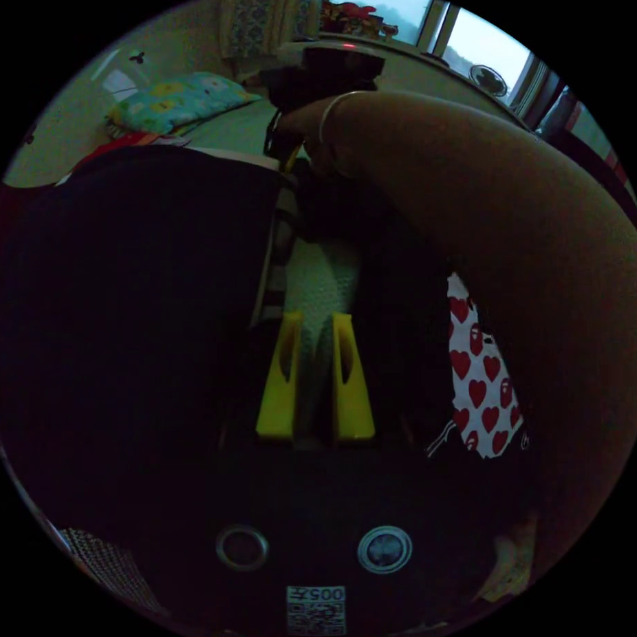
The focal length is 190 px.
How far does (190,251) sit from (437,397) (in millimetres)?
317

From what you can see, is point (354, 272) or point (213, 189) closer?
point (213, 189)

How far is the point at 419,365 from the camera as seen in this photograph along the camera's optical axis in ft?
0.785

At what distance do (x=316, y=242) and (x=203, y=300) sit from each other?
208 millimetres

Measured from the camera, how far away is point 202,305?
10.0 centimetres

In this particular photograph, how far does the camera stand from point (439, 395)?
230 mm

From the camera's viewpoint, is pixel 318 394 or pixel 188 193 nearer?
pixel 188 193

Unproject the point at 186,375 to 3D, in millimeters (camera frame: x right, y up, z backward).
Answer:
(-76, -32, -93)

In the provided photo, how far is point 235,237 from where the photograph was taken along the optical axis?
0.112m

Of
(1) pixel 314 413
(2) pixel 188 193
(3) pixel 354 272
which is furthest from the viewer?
(3) pixel 354 272

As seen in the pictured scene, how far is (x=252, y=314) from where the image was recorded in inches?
5.10

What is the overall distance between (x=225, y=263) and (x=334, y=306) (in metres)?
0.160

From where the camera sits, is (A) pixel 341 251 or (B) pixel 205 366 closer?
(B) pixel 205 366

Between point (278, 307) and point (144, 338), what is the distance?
12.6 centimetres

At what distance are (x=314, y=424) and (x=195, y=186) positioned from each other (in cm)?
24.7

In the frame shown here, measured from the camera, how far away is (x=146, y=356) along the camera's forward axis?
3.08 inches

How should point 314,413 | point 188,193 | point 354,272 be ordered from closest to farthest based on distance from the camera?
point 188,193
point 314,413
point 354,272

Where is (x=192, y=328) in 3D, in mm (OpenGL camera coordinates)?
(-72, -5, -96)

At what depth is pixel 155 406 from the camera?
0.257 feet

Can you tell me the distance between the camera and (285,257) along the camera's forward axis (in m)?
0.208

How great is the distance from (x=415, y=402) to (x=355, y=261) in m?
0.214

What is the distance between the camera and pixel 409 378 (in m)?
0.232

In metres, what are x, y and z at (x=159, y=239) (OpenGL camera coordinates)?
(-0.092, 0.047, -0.084)
